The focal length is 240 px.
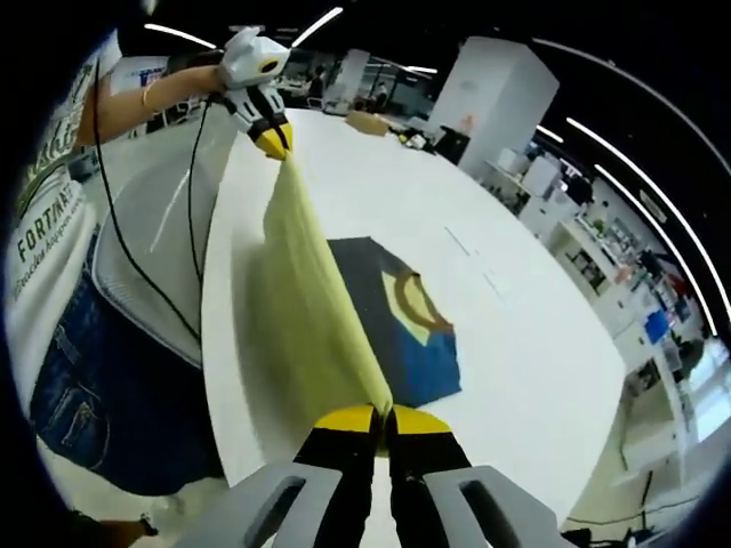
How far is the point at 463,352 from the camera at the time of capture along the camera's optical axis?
0.366m

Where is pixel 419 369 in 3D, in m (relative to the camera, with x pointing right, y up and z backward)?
(0.057, -0.103, -0.311)

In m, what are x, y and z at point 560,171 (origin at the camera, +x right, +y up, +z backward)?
(1.777, 1.171, -1.635)

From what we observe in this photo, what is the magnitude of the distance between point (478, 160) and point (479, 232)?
2.501 meters

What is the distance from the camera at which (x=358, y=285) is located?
0.377 metres

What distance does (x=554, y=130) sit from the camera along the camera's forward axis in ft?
10.530

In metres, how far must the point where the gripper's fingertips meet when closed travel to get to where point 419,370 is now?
0.195

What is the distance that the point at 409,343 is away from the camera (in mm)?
334

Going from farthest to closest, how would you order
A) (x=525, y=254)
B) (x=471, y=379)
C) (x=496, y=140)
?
1. (x=496, y=140)
2. (x=525, y=254)
3. (x=471, y=379)

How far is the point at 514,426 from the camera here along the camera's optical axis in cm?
29.6

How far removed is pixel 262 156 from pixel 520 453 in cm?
96.0

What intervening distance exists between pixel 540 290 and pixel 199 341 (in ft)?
2.640

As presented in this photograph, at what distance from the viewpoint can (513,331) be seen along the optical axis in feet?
1.445

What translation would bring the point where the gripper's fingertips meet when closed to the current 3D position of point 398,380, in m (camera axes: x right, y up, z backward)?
(0.015, -0.056, -0.163)

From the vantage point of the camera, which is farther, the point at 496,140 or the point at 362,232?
the point at 496,140

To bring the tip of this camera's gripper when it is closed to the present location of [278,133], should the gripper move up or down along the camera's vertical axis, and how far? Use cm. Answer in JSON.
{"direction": "up", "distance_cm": 27.3}

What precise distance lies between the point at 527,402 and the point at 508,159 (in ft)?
8.979

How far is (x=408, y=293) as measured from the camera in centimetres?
40.0

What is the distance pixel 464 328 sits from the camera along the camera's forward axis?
1.323 ft

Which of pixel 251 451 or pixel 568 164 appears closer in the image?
pixel 251 451

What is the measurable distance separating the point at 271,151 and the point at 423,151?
1229 mm

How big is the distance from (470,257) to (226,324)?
21.07 inches

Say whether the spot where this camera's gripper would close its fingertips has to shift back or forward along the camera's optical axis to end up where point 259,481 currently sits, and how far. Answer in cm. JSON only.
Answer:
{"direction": "back", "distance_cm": 8.2}

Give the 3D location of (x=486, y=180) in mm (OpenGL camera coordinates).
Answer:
(1445, 1480, -2749)

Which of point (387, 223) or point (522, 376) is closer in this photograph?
point (522, 376)

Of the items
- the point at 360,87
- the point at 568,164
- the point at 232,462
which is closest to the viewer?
the point at 232,462

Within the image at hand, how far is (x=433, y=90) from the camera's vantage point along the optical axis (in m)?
3.009
